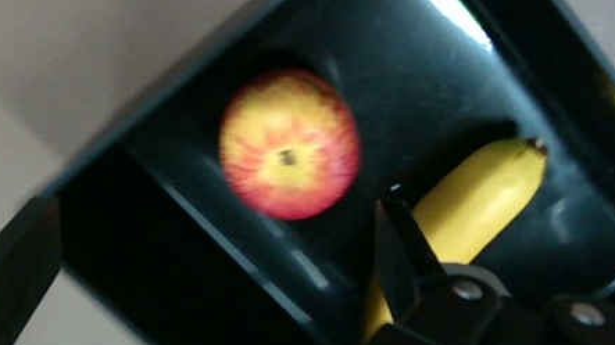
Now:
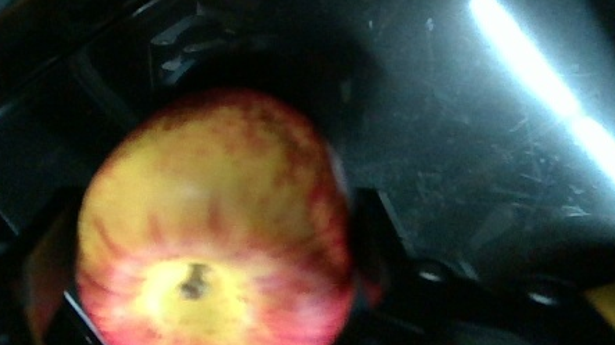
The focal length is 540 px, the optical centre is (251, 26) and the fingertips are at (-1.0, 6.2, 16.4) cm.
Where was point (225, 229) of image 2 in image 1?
[300, 129]
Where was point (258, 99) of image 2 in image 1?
[299, 71]
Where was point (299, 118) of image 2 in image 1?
[318, 78]
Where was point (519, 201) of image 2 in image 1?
[436, 107]
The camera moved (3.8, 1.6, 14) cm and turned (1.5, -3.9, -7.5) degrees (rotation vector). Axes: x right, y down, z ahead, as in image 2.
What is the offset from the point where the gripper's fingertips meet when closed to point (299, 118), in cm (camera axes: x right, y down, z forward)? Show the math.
Same point in image 1: (318, 78)
Lens distortion: small
With the camera's turn undone = (318, 78) rotated by (-1.5, 3.9, 7.5) degrees = (347, 104)
Shift in x = 347 - 299 = 48 px
Pixels from centre = 347 - 251 = 96 px
Depth = (focal length * move right - pixels from centre * move ahead) / shift = (540 * 3.8 - 96 * 14) / 48 = (2052 - 1344) / 48 = 708 / 48 = 14.8 cm
Right of the camera = (x - centre x) * depth / focal length = (299 - 251) * 14.8 / 540 = 1.3 cm
Down from the camera = (y - centre y) * depth / focal length = (118 - 26) * 14.8 / 540 = 2.5 cm
From the fingertips = (right, down, depth) - fingertips = (1.3, 2.5, 14.8) - (-1.0, 6.2, 16.4) = (2.3, -3.7, -1.6) cm
Between the fingers? no
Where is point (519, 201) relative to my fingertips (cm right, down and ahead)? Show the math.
Same point in image 1: (436, 107)
Lens distortion: small
With the camera's turn undone = (436, 107) rotated by (-1.5, 3.9, 7.5) degrees = (465, 150)
Shift in x = 465 - 519 = -54 px
Pixels from centre = 465 - 251 = 214 px
Depth = (focal length * move right - pixels from centre * move ahead) / shift = (540 * 3.8 - 214 * 14) / (-54) = (2052 - 2996) / (-54) = -944 / (-54) = 17.5 cm
Right of the camera = (x - centre x) * depth / focal length = (519 - 251) * 17.5 / 540 = 8.7 cm
Down from the camera = (y - centre y) * depth / focal length = (201 - 26) * 17.5 / 540 = 5.7 cm
From the fingertips = (right, down, depth) - fingertips = (8.7, 5.7, 17.5) - (-1.0, 6.2, 16.4) = (9.7, -0.5, 1.1) cm
Between the fingers? no
